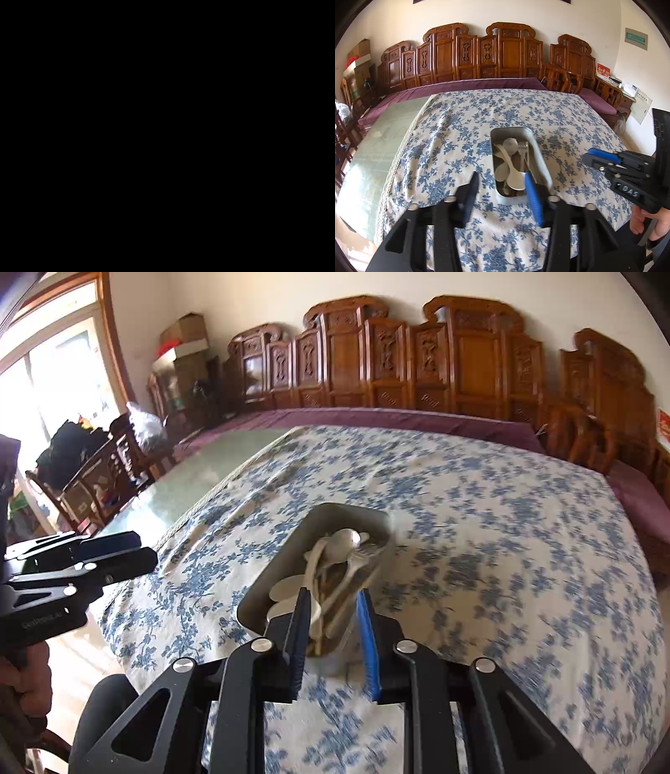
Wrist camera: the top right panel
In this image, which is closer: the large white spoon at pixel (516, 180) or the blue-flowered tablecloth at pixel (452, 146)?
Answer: The large white spoon.
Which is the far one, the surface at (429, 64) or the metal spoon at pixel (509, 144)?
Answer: The surface at (429, 64).
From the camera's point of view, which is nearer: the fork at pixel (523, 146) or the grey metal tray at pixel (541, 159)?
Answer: The grey metal tray.
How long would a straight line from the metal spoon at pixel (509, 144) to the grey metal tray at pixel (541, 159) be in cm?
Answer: About 9.9 cm.
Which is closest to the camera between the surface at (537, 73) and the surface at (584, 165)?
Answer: The surface at (584, 165).
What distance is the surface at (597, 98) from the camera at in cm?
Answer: About 106.1 cm.
